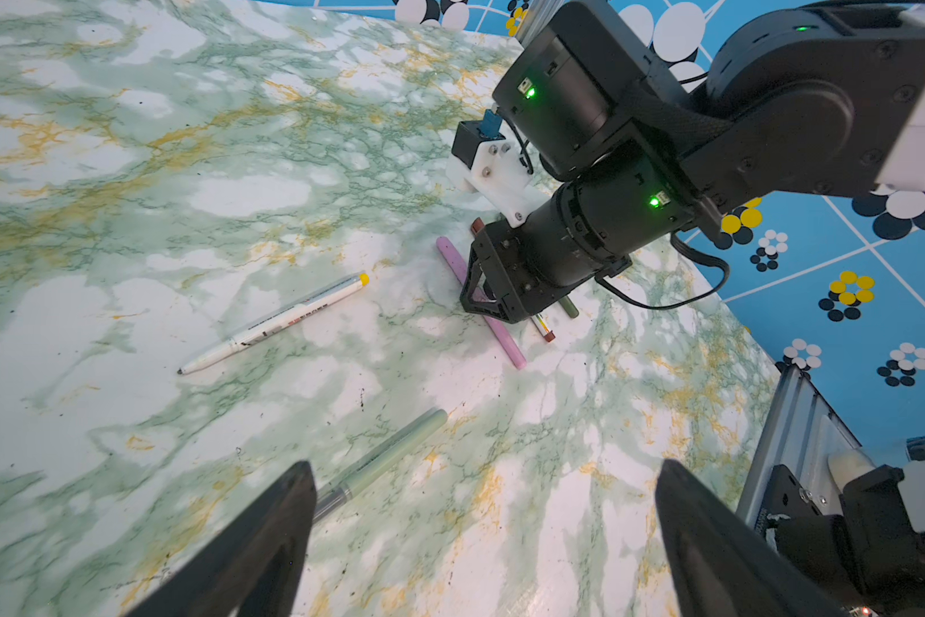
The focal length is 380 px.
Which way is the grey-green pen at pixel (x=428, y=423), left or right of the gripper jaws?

left

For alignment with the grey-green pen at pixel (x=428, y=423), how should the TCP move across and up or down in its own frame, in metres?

left by 0.036 metres, down by 0.131 metres

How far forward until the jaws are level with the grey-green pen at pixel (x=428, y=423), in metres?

0.134 metres

